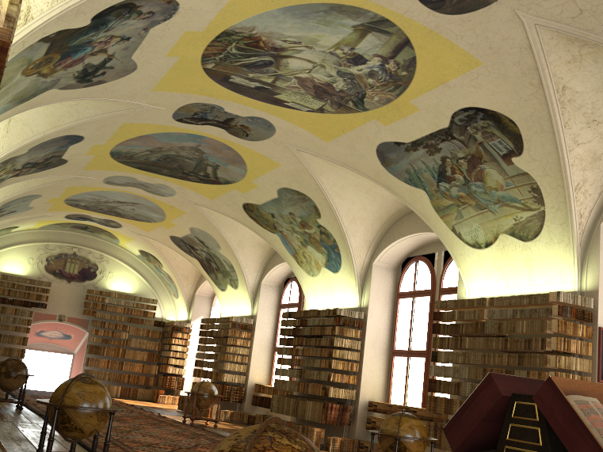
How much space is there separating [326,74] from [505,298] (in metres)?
5.61

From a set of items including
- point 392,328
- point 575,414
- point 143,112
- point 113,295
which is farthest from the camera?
point 113,295

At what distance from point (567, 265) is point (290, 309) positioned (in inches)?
559

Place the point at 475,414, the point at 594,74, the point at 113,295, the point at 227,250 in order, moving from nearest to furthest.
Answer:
the point at 475,414 < the point at 594,74 < the point at 227,250 < the point at 113,295

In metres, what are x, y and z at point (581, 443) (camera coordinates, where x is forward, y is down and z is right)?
(5.21, 1.61, 2.07)

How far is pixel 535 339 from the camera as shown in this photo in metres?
12.8

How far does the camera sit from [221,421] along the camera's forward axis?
25.4 meters

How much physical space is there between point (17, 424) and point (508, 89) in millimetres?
12729

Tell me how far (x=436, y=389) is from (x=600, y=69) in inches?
293

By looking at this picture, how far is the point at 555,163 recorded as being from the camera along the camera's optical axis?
12.7 m

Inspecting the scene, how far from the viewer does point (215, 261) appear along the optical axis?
2837cm

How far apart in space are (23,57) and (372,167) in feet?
28.6

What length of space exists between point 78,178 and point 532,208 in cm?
1472

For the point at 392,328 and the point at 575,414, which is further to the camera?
the point at 392,328

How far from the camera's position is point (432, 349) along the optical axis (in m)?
18.4

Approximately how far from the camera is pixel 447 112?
43.7ft

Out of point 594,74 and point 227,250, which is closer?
point 594,74

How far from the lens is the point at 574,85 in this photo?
1143 centimetres

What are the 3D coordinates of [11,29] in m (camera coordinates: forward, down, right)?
(5.09, -1.43, -2.11)

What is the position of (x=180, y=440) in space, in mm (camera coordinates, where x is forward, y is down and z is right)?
(16587, 5068, -2861)

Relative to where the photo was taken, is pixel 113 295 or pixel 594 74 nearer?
pixel 594 74

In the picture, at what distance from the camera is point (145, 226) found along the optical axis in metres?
29.5

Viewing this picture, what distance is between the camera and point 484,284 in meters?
15.6
